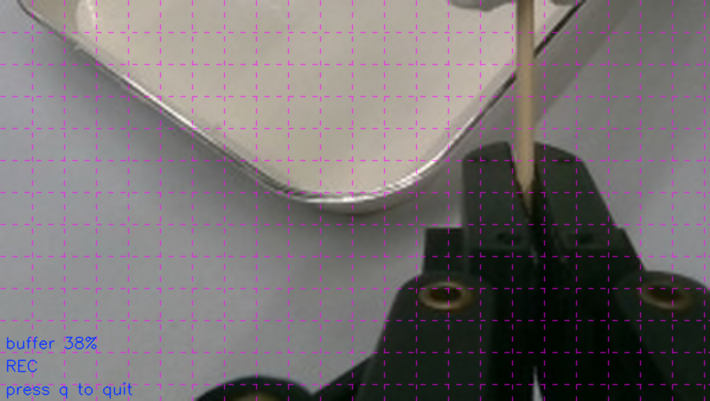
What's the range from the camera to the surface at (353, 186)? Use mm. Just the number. 160
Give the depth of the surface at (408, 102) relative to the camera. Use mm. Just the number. 170
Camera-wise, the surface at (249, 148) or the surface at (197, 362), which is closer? surface at (197, 362)
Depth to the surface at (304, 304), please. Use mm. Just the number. 148
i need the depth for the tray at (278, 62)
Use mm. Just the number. 185
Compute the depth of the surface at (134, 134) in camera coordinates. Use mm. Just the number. 181
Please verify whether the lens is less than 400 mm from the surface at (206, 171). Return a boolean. True
